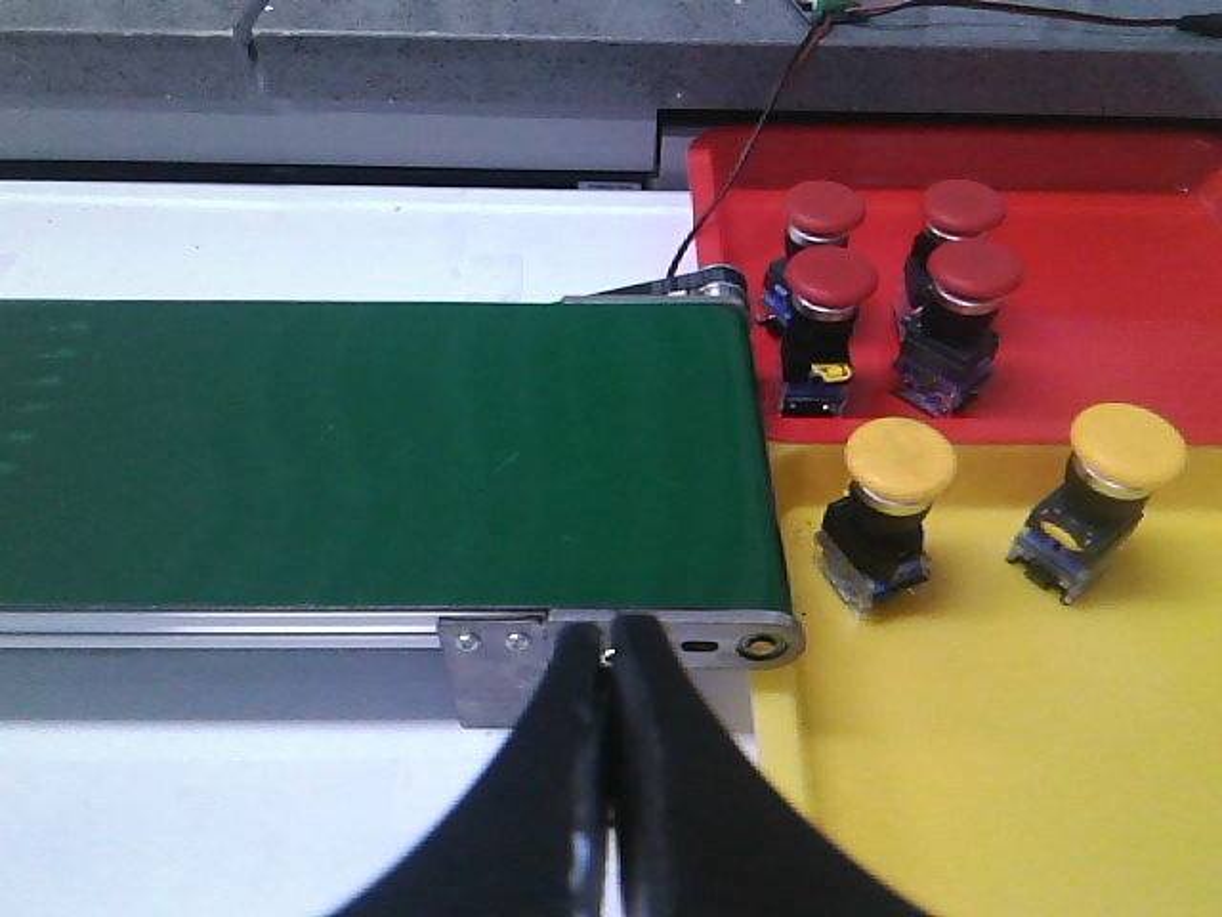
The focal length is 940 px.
Prompt: If the yellow button at x=898, y=457 had to go to where the yellow tray at x=1007, y=749 is, what would the move be in the camera's left/right, up/down and forward/back directions? In m, please.
Response: right 0.040, then down 0.102, then forward 0.007

Prompt: With an aperture of 0.05 meters, is the gripper too narrow for the yellow button? Return a boolean.
Response: False

Prompt: If the yellow button at x=898, y=457 marks the destination, how far should the red tray at x=1114, y=224 travel left/right, up/down and forward/back as the camera sees it? In m, please.
Response: left 0.194, then down 0.130, then back 0.225

